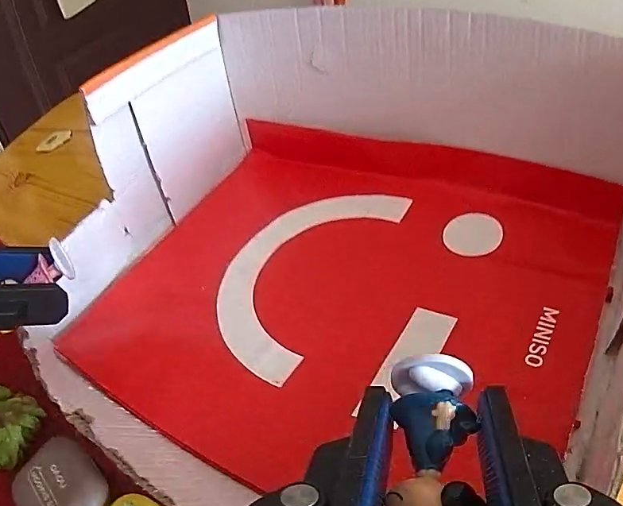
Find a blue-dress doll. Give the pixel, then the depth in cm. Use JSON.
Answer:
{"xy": [431, 446], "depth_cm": 10.0}

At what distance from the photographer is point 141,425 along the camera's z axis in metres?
0.200

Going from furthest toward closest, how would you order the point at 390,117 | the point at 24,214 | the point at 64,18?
the point at 64,18 > the point at 24,214 > the point at 390,117

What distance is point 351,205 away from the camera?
288 millimetres

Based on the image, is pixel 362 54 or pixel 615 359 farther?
pixel 362 54

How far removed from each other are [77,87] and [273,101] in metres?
1.310

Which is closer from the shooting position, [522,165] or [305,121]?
[522,165]

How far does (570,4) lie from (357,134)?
3.320ft

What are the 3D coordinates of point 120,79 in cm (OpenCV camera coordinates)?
(-11.1, -9.5, 24.9)

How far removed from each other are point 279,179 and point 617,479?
0.877ft

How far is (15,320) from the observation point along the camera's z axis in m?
0.173

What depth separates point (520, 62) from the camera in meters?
0.209

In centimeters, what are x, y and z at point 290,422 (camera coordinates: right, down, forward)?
(-1.1, 6.8, 19.2)

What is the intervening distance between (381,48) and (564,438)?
0.215 m

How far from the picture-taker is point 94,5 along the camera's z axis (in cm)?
126.9

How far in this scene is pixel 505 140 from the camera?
240 millimetres

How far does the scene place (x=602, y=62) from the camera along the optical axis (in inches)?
7.14

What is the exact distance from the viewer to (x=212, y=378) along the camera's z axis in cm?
21.7

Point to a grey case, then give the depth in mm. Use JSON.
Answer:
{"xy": [58, 490], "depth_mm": 174}
